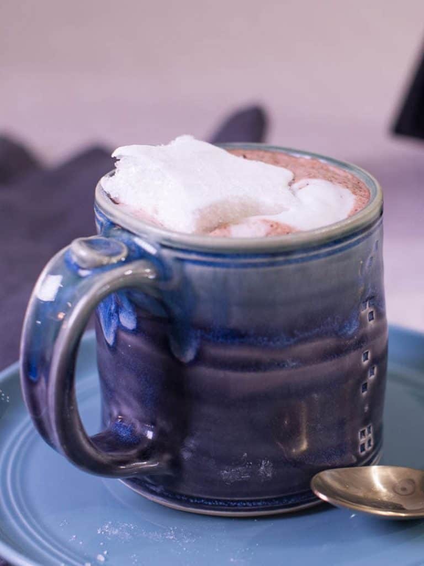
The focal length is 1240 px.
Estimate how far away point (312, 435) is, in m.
0.402
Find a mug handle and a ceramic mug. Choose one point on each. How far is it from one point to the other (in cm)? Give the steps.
Mug handle: at (61, 346), depth: about 36.7 cm
Ceramic mug: at (216, 356), depth: about 38.6 cm
Offset across the image: about 4.6 cm
Depth offset = 38.6 - 36.7 = 1.9 cm
Distance = sqrt(offset across the image^2 + depth offset^2) = sqrt(4.6^2 + 1.9^2) = 5.0 cm
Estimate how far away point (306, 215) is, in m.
0.396
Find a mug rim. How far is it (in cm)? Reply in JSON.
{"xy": [253, 242], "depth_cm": 37.2}
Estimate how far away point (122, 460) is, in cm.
39.9
